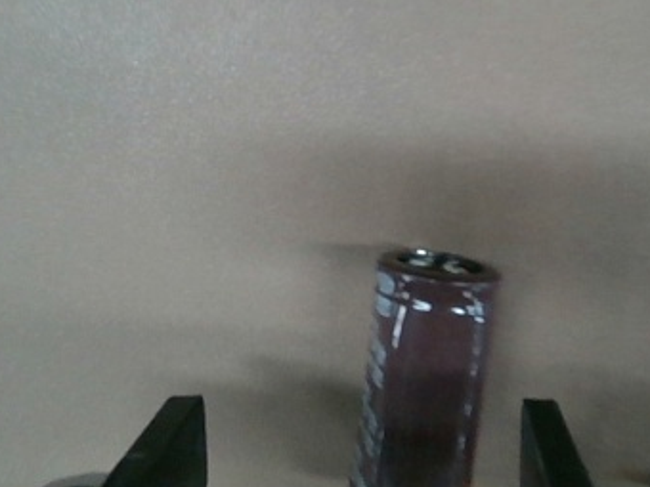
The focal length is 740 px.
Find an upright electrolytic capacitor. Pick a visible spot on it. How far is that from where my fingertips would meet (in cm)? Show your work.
Where the fingertips would meet: at (361, 456), depth ≈ 16.4 cm
Upright electrolytic capacitor: at (427, 392), depth ≈ 16.8 cm
Ahead = object depth - fingertip depth = 16.8 - 16.4 = 0.4 cm
Right of the fingertips ≈ 1.5 cm
Down from the fingertips ≈ -1.3 cm
Total distance = sqrt(ahead^2 + right^2 + down^2) = sqrt(0.4^2 + 1.5^2 + (-1.3)^2) = 2.0 cm
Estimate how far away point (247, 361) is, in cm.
19.3
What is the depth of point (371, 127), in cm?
18.9
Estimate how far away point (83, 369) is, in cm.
19.4
